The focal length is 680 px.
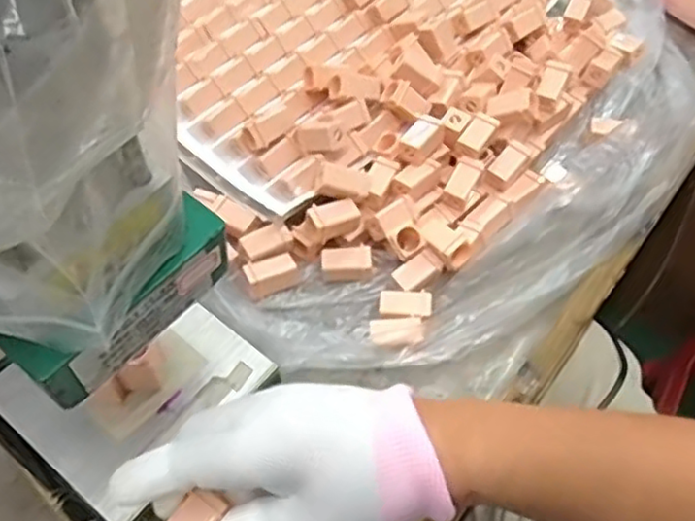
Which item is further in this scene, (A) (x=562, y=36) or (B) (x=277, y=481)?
(A) (x=562, y=36)

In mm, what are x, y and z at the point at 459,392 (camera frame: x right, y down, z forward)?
(74, 87, 452)

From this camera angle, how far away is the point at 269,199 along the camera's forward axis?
1.595ft

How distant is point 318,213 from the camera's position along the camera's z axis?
475mm

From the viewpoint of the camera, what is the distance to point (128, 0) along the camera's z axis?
20.0 cm

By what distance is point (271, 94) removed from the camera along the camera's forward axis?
0.545m

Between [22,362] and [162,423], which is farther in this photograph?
[162,423]

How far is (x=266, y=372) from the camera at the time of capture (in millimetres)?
404

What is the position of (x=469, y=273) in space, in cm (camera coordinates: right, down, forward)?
(8.5, 0.9, 48.0)

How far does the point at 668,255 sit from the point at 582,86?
21.77 inches

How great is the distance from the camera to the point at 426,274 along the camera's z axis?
0.475 meters

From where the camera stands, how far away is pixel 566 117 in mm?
554

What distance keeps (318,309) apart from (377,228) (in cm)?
7.1

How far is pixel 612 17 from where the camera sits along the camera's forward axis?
0.631m

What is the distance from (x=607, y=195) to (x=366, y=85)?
19.4cm

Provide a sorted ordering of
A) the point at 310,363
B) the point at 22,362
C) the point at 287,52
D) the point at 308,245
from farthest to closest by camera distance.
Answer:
the point at 287,52, the point at 308,245, the point at 310,363, the point at 22,362

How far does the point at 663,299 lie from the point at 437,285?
0.766 meters

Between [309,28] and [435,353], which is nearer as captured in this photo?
[435,353]

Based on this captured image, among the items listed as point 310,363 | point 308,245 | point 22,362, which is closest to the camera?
point 22,362

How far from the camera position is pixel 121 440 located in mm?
381

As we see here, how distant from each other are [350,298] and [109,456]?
0.190 meters

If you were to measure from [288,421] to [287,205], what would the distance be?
0.225m

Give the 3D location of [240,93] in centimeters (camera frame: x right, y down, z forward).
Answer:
(-8.4, -13.1, 53.6)
